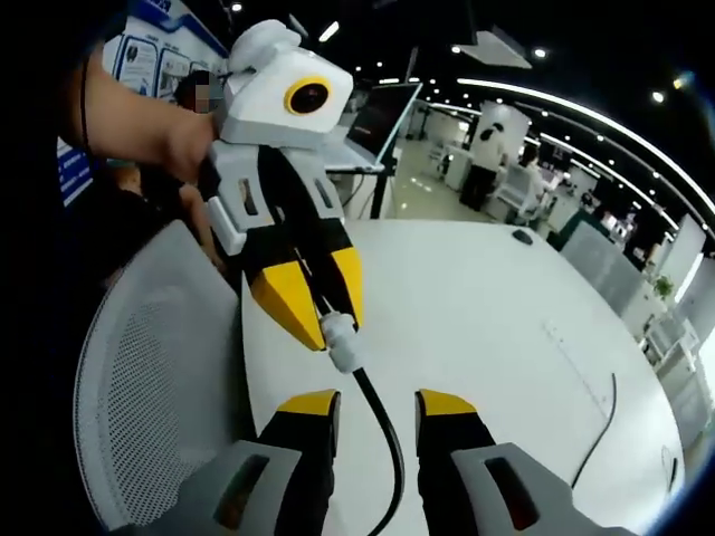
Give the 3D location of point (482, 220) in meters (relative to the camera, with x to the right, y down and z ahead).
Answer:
(1.642, -0.835, 3.076)

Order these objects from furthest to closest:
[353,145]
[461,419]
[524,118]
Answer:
[524,118] > [353,145] > [461,419]

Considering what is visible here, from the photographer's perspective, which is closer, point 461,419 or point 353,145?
point 461,419

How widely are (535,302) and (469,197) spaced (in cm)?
331.7

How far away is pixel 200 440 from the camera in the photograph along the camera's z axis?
15.5 cm

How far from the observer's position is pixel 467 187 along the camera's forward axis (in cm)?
328.4

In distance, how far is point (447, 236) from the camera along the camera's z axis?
65.5 cm

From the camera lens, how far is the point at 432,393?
95 mm

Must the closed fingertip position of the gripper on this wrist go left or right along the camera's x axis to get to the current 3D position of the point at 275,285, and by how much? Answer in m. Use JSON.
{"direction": "left", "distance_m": 0.048}

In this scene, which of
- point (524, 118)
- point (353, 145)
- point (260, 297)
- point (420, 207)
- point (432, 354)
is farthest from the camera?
point (524, 118)

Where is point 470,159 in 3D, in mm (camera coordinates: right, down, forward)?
(1701, -1982, 3313)

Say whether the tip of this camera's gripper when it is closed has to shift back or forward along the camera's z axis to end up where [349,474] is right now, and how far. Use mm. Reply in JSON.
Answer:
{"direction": "forward", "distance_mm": 63}

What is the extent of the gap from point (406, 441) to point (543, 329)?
411mm

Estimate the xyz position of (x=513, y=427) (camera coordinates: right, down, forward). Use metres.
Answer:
(0.213, 0.219, 0.248)

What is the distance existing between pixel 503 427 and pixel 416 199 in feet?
10.545

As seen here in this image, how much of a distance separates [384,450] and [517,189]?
313.0 centimetres

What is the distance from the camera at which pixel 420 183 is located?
382.9cm

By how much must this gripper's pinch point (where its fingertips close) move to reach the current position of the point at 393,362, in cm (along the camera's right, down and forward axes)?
(3.1, 5.6, 19.1)

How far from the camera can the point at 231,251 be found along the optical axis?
10.4 cm

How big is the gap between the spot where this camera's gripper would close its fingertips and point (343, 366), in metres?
0.026

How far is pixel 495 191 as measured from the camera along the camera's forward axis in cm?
265.7

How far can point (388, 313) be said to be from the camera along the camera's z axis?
0.386 metres

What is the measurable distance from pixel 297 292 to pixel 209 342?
229mm

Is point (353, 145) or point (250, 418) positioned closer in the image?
point (250, 418)

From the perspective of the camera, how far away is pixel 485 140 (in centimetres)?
272.4

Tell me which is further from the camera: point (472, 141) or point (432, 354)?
point (472, 141)

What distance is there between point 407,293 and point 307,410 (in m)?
0.369
